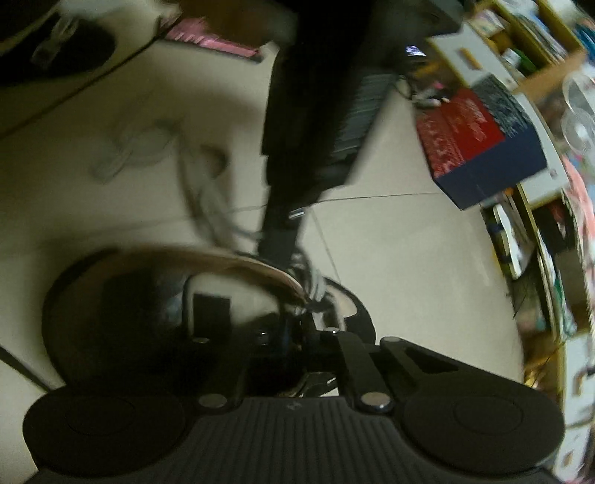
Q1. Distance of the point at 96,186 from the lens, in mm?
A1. 167 millimeters.

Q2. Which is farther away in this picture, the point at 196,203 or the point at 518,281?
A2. The point at 518,281.

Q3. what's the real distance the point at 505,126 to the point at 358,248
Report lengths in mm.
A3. 481 millimeters.

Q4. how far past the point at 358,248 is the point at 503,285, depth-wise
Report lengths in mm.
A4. 478 millimeters.

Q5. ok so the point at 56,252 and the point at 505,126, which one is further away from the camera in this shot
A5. The point at 505,126.

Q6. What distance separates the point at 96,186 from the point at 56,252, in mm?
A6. 60 millimeters.

